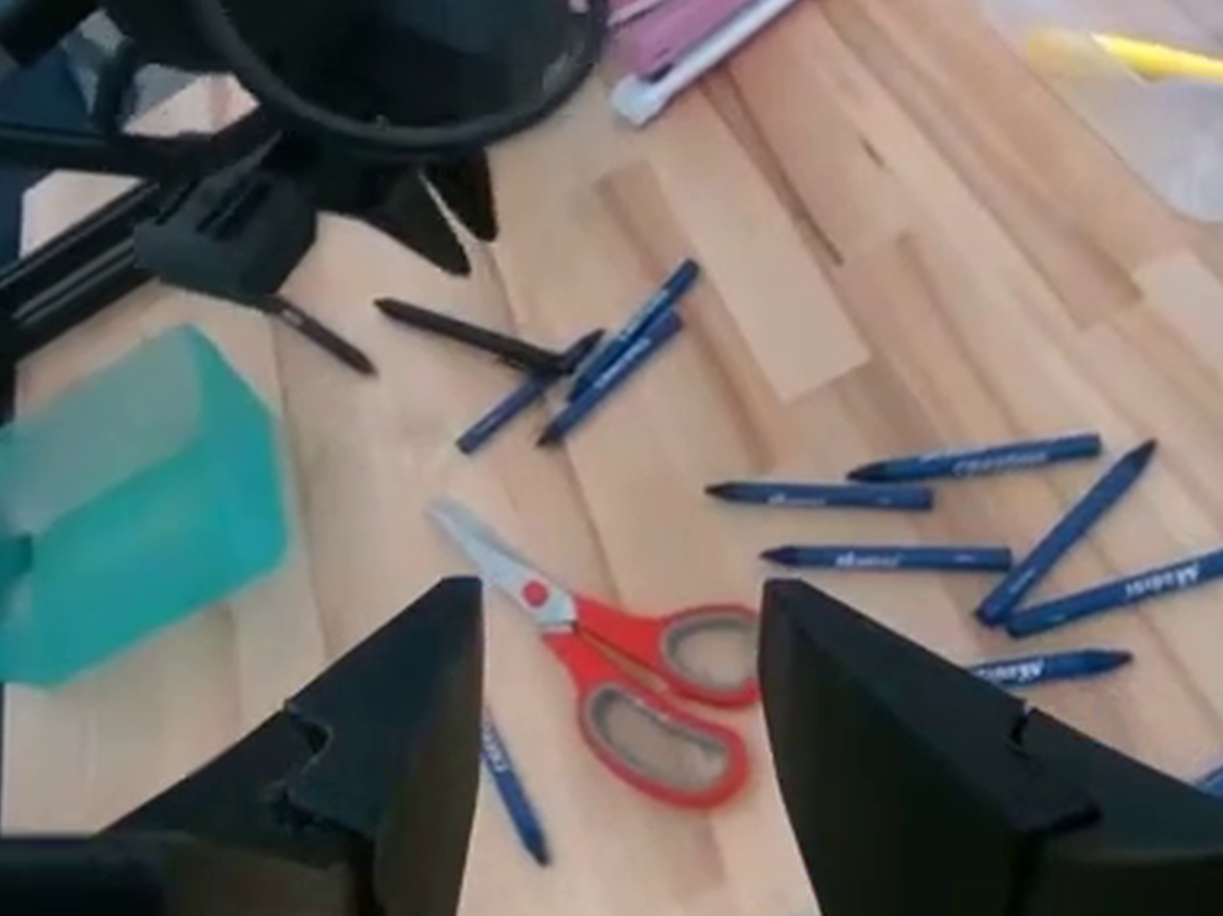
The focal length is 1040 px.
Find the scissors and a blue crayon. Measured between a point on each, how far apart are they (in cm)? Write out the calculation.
Scissors: at (665, 751), depth ≈ 38.0 cm
Blue crayon: at (1128, 467), depth ≈ 35.8 cm
Difference in the image plane ≈ 19.0 cm
Depth difference = 38.0 − 35.8 = 2.2 cm
Straight-line distance = √(difference in the image plane² + depth difference²) = √(19.0² + 2.2²) = 19.1 cm
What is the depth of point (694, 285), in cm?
48.0
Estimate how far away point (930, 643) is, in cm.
36.2
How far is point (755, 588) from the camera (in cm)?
39.8
